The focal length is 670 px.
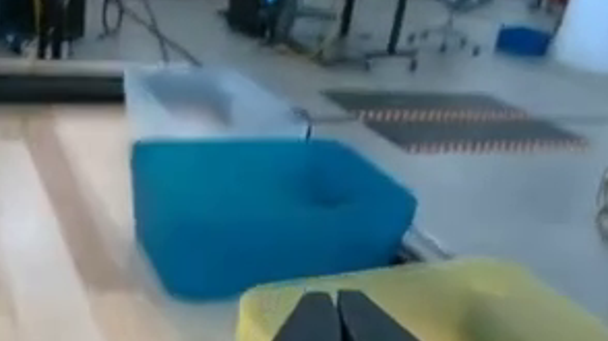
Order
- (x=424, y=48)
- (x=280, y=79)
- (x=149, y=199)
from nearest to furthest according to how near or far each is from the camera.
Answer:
(x=149, y=199) → (x=280, y=79) → (x=424, y=48)

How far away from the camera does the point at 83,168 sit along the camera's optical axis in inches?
22.60

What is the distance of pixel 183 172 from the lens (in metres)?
0.521

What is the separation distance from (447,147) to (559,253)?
0.881m

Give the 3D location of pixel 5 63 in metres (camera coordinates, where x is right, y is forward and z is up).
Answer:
(-0.348, 0.758, 0.125)

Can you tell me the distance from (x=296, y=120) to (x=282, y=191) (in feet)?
0.233

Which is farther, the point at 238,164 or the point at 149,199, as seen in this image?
the point at 238,164

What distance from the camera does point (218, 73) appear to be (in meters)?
0.729

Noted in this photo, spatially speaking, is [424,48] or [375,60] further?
[424,48]

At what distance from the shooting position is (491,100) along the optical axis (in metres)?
3.948

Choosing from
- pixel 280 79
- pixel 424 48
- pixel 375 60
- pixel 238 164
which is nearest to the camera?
pixel 238 164

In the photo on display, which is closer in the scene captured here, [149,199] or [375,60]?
[149,199]

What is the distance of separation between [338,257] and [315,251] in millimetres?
21

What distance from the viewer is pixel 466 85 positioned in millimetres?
4150

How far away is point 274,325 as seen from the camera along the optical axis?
0.336 meters

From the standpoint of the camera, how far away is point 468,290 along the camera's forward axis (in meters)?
0.421

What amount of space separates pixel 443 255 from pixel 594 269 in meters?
1.962

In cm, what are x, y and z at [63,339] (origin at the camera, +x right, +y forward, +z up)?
(-13.8, 36.8, -9.7)

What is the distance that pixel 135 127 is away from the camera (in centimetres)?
65.0

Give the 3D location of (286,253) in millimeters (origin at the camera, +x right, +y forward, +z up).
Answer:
(-13, 447, -56)

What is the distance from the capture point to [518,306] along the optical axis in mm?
408

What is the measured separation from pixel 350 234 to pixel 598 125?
3786 millimetres

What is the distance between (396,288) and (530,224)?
7.313ft
